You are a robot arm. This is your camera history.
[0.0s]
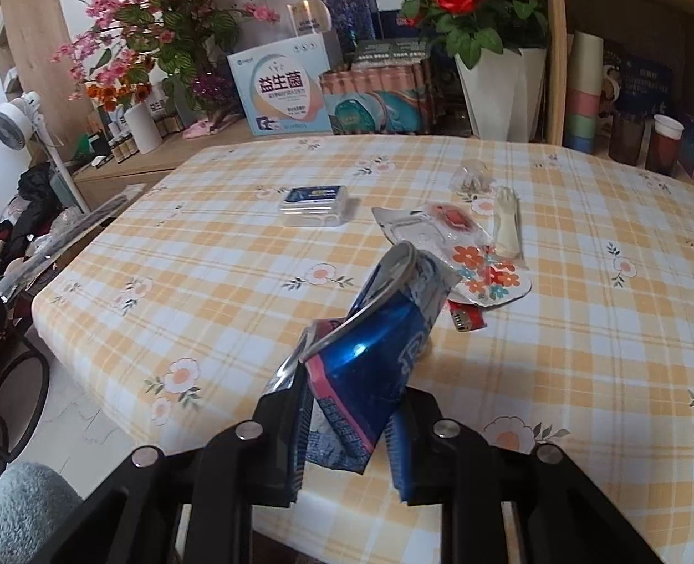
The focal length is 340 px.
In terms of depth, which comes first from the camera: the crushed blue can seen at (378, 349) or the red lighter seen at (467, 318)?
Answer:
The crushed blue can
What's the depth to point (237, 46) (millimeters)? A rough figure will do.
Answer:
921 mm
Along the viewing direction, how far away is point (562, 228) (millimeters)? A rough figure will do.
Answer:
323 mm
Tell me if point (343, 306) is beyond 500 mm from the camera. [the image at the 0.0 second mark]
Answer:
No
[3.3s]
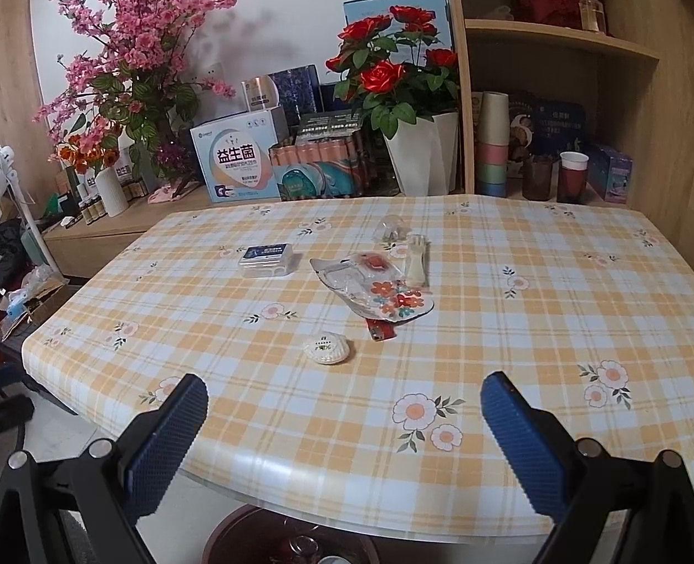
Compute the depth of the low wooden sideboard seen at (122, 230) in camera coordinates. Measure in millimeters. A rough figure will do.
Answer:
991 mm
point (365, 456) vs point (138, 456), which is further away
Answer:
Point (365, 456)
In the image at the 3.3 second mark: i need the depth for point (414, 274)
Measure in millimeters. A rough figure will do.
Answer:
436 mm
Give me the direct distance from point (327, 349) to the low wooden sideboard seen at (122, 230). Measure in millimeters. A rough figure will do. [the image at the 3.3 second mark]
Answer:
1024 mm
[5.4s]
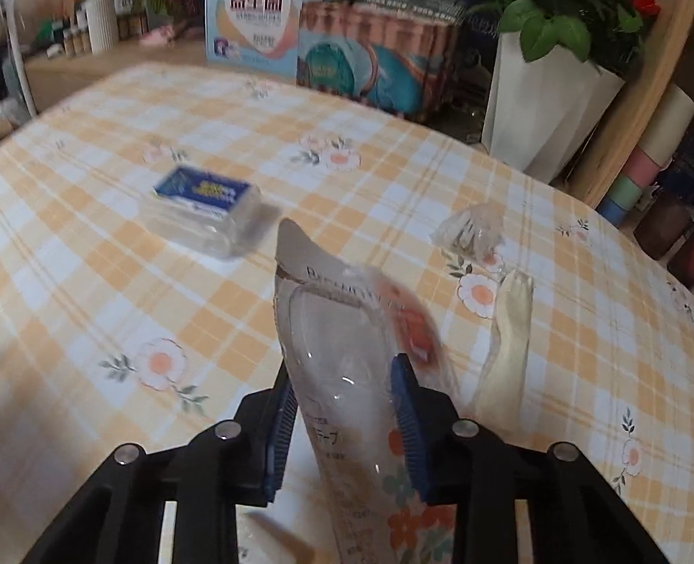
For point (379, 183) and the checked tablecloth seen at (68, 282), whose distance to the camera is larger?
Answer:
Point (379, 183)
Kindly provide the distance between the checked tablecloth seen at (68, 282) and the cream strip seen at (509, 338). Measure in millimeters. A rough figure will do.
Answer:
295 mm
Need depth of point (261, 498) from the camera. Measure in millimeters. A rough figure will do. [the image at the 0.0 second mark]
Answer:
65 mm
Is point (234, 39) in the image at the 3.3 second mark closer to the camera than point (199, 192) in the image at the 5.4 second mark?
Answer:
No
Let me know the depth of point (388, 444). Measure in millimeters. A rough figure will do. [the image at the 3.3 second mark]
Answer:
263 mm
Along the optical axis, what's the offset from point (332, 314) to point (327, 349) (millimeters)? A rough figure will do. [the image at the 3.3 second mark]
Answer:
-64 mm
